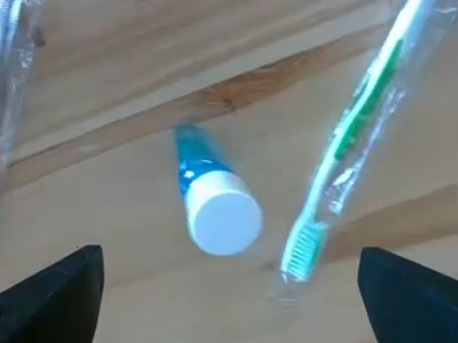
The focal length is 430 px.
side-to-side offset of the white cap at pixel 212,206 from fingertips
Use mm. No need to be exact. Answer: Left 3mm.
Distance the end effector must still advance to draw even with the white cap at pixel 212,206 (mm)? No need to be exact. Answer: Approximately 25mm.
Determine the displacement, expressed in the gripper frame, that brings the fingertips to the green wrapped toothbrush at pixel 366,108. Use mm. No need to be exact. Answer: Right 74mm; up 23mm; forward 110mm.
